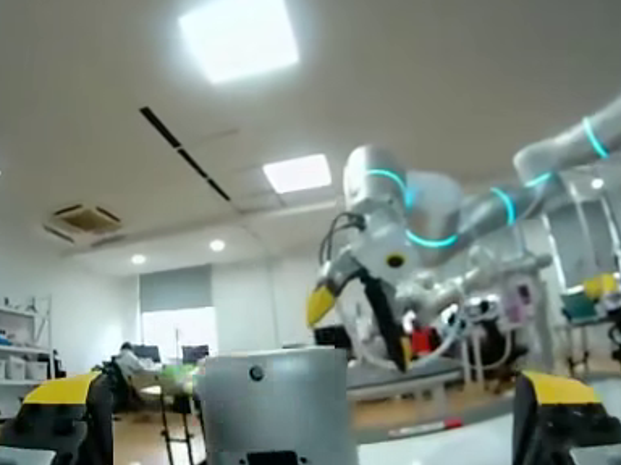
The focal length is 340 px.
[request] Less than 7 m from the camera: is that where pixel 194,344 is?
A. Yes
B. No
[reply] A
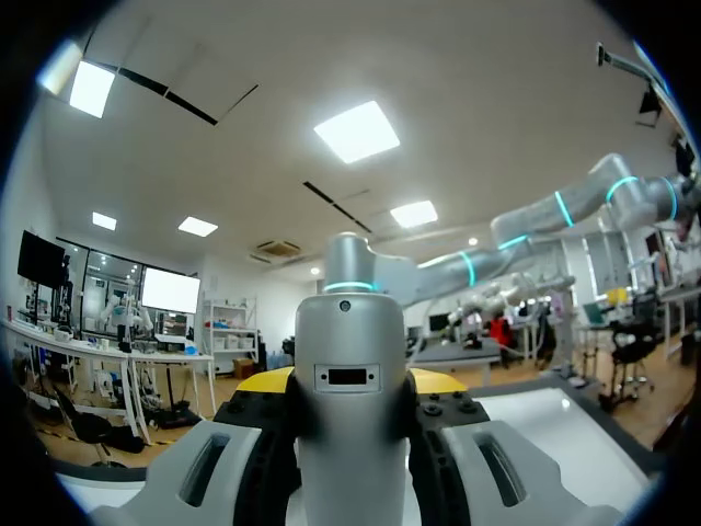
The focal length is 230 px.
[request] Less than 4 m from the camera: is that where pixel 457,173 is?
A. Yes
B. No
[reply] A
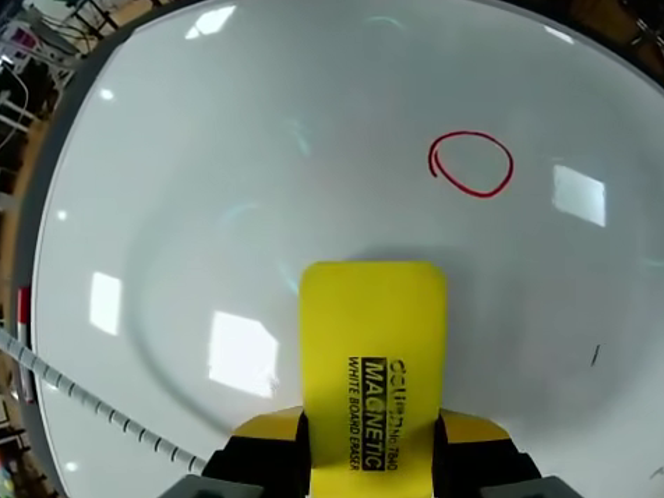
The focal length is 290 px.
[request] Less than 0.1 m from the camera: is that where the eraser located at 373,403 is?
A. Yes
B. No
[reply] A
